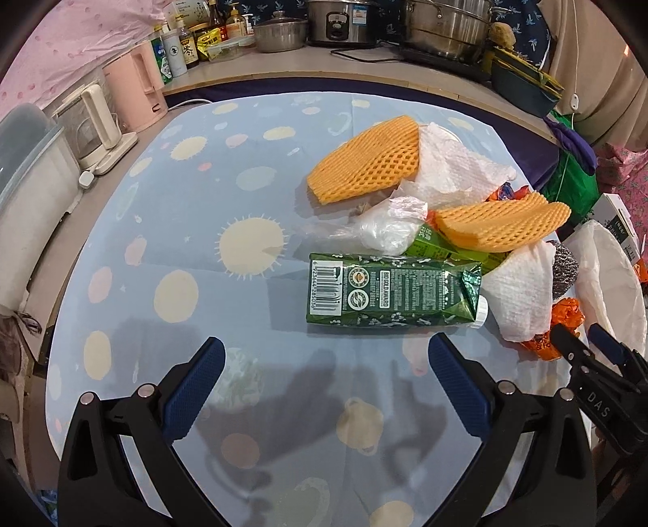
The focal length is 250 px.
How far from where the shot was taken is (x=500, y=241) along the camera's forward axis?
5.89 inches

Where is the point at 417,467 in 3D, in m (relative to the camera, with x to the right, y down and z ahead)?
(0.068, 0.149, 0.127)

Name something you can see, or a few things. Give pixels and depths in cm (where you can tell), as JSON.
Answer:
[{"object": "clear plastic bag", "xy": [389, 227]}, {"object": "white cap", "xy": [481, 312], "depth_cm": 15.4}]

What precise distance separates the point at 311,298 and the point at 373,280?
3.8 cm

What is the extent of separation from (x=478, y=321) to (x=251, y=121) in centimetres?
40.9

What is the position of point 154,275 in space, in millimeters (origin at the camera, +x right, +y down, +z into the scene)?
(-168, 12, 205)

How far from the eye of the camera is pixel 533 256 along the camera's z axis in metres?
0.150

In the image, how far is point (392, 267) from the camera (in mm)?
149

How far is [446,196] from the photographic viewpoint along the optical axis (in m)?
0.193

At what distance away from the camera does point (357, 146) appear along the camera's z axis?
23.4 centimetres

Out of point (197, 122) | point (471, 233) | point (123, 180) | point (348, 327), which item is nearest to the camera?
point (471, 233)

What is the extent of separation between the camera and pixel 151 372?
158 mm

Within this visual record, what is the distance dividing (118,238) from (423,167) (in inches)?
13.70

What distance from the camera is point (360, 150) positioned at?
0.760 ft

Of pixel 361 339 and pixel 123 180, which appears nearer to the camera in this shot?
pixel 361 339

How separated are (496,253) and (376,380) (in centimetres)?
14.4

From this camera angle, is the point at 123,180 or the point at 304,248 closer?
the point at 304,248

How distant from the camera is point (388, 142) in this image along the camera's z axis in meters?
0.213
